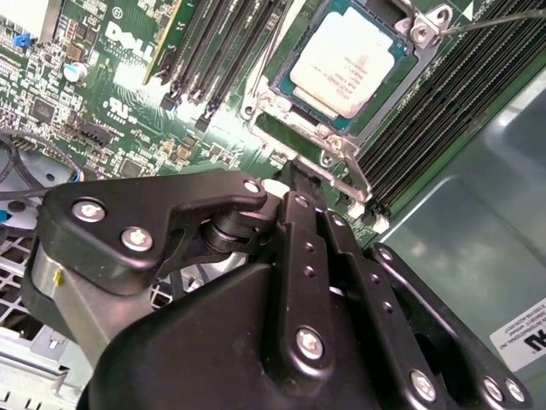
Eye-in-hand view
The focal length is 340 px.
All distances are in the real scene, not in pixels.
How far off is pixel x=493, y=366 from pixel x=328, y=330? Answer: about 5 centimetres
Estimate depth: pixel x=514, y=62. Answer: about 18 centimetres
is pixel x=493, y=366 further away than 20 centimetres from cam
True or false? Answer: false
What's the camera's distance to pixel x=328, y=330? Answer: about 7 centimetres
